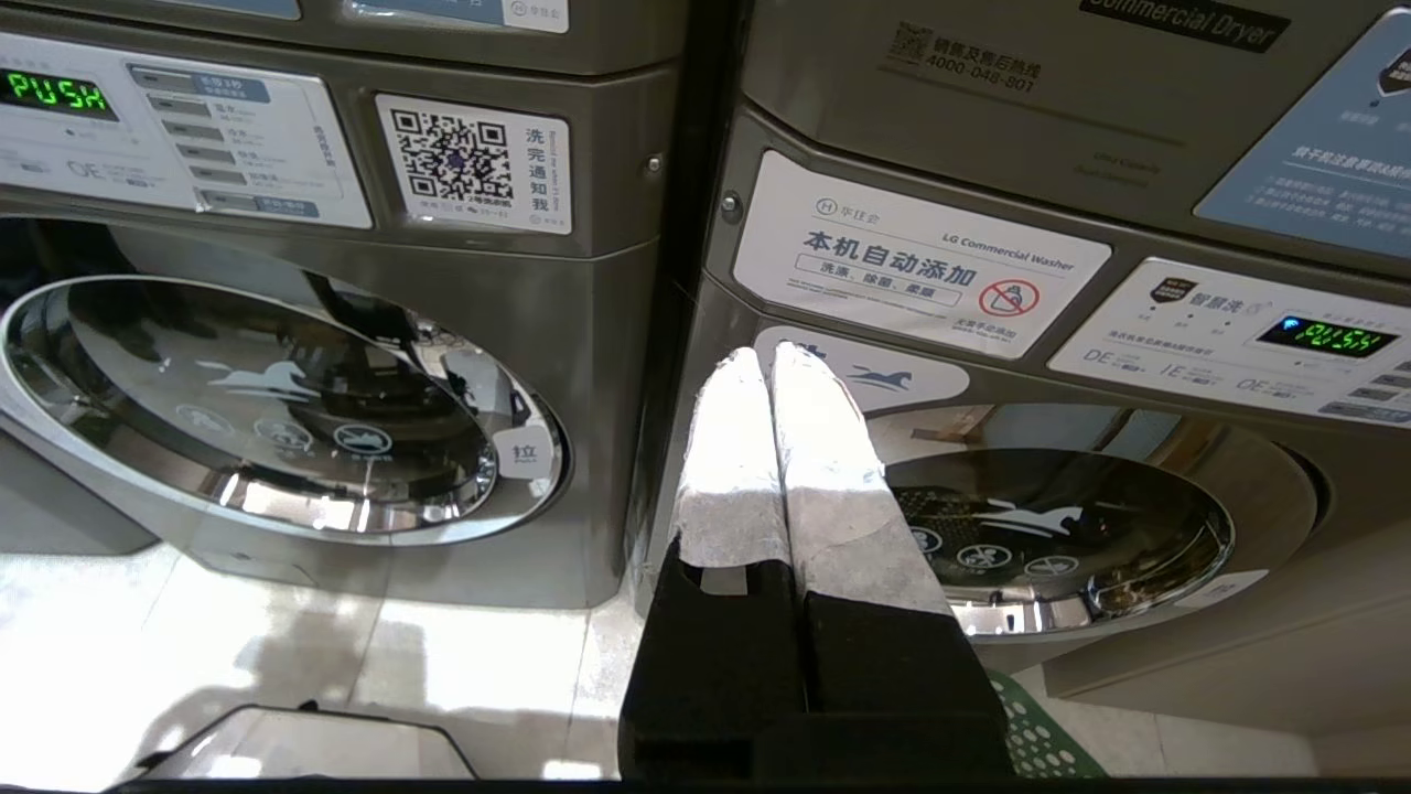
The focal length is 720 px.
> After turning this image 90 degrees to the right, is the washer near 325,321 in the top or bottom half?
Top
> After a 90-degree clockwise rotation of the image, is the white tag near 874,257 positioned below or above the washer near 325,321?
Below
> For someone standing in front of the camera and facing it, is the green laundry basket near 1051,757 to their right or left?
Left
